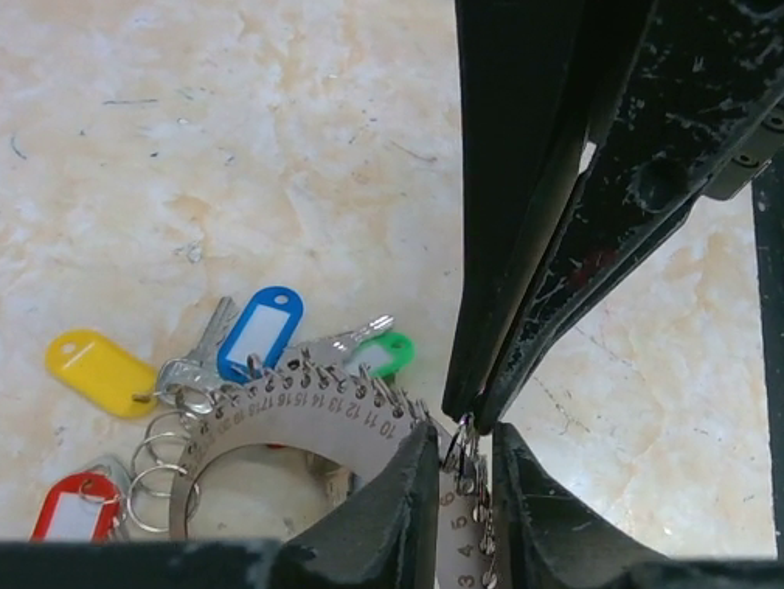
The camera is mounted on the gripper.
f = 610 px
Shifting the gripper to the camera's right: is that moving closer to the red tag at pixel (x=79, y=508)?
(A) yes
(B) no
B

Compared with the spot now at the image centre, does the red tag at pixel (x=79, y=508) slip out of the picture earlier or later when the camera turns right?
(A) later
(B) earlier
B

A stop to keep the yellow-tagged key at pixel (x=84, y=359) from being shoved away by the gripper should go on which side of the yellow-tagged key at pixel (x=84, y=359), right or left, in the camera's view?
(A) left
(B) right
A

